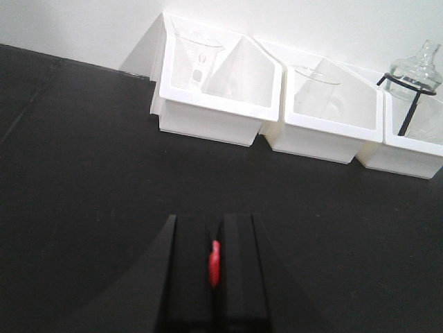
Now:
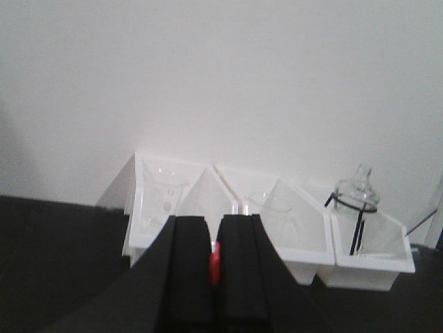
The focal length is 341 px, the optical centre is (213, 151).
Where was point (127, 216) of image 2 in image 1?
[154, 80]
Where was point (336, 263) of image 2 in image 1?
[383, 141]
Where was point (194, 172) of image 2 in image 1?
[229, 40]
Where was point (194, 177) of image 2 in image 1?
[228, 45]
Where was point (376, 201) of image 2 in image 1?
[437, 83]
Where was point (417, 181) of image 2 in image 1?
out of view
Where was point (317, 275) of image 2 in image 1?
[357, 155]
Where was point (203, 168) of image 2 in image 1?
[239, 37]
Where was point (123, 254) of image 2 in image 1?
[151, 113]
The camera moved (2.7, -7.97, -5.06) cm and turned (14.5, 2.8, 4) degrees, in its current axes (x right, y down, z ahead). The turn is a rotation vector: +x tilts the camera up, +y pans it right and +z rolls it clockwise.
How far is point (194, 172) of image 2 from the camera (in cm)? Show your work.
In image 1: (229, 40)
Lens distortion: small
With the camera's turn undone = (229, 40) rotated by (-14.5, -2.8, -4) degrees = (207, 130)
Disparity in y = 130 - 172 = -42 px
Pixels from centre = 130 - 151 = -21 px
Depth = (focal length * move down - pixels from centre * move ahead) / disparity = (341 * (-7.97) - (-21) * (-5.06)) / (-42) = (-2717.77 - 106.26) / (-42) = -2824.03 / (-42) = 67.2 cm
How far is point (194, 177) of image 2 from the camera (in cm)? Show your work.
In image 1: (228, 45)
Lens distortion: small
With the camera's turn undone = (228, 45) rotated by (-14.5, -2.8, -4) degrees = (207, 134)
Disparity in y = 134 - 177 = -43 px
Pixels from centre = 134 - 151 = -17 px
Depth = (focal length * move down - pixels from centre * move ahead) / disparity = (341 * (-7.97) - (-17) * (-5.06)) / (-43) = (-2717.77 - 86.02) / (-43) = -2803.79 / (-43) = 65.2 cm
